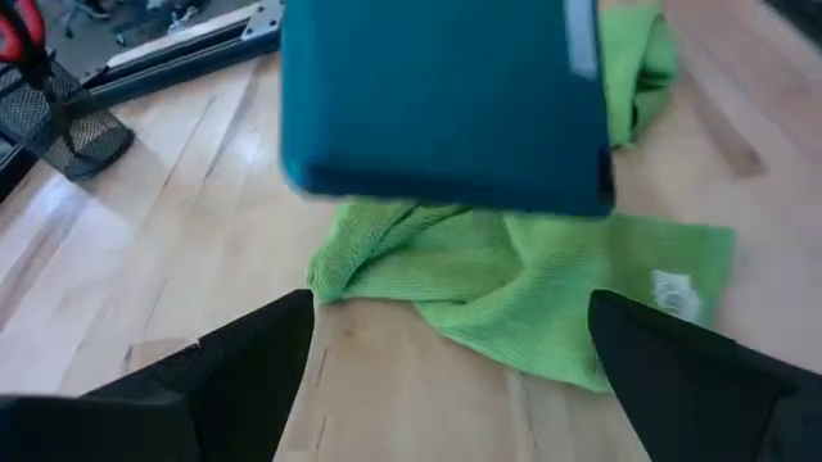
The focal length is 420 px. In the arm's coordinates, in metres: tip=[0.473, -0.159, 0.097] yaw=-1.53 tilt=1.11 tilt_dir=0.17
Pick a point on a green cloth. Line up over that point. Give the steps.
Green cloth: at (497, 271)
Going straight down, the gripper lands at: (493, 420)
Gap right in the image ≈ 0.012 m
Gap up in the image ≈ 0.061 m
Image right, in the arm's axes = (cos(yaw), sin(yaw)) = (cos(-1.53), sin(-1.53)) = (0.041, -0.999)
Image up, in the arm's axes = (-sin(yaw), cos(yaw)) = (0.999, 0.041)
Move = gap right × image right + gap up × image up = 0.012 × (0.041, -0.999) + 0.061 × (0.999, 0.041) = (0.061, -0.009) m
Target = tip + move = (0.473, -0.159) + (0.061, -0.009) = (0.534, -0.168) m
Length of the move = √(0.061² + (-0.009)²) = 0.062 m
Already lined up (within 0.02 m)? 0.062 ≥ 0.02, so no
